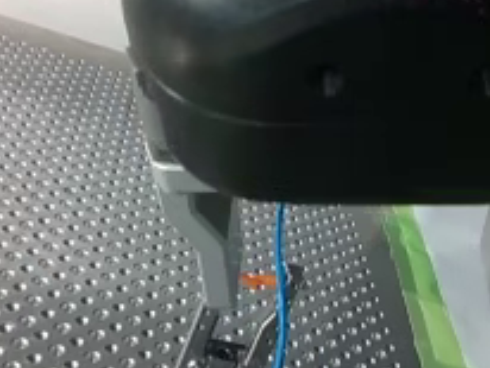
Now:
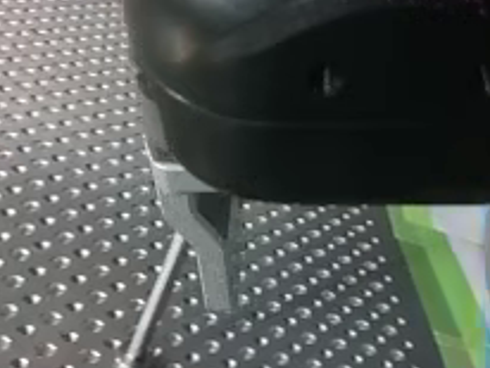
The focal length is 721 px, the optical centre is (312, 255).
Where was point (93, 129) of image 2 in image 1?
[117, 285]
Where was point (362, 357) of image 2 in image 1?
out of view
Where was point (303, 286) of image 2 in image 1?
out of view
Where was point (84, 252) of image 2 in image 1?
out of view
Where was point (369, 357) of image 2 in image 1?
out of view
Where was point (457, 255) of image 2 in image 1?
out of view
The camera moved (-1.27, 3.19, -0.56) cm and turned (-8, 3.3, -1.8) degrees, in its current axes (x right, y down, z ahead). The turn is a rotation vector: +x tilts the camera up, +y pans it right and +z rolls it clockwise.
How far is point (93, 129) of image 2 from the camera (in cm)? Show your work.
Match in image 1: (117, 285)
Lens distortion: small
Without the rotation = (117, 285) rotated by (8, -3.3, 1.8) degrees = (71, 177)
Shift in y = 177 - 129 = 48 px
Pixels from centre = 177 - 255 = -78 px
Depth = (focal length × move down - pixels from centre × move ahead) / shift = (721 × 3.19 - (-78) × (-0.56)) / 48 = (2299.99 - 43.68) / 48 = 2256.31 / 48 = 47.0 cm
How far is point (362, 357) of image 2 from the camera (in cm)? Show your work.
Match in image 1: out of view, so can't triangulate
Estimated depth ≈ 42.3 cm
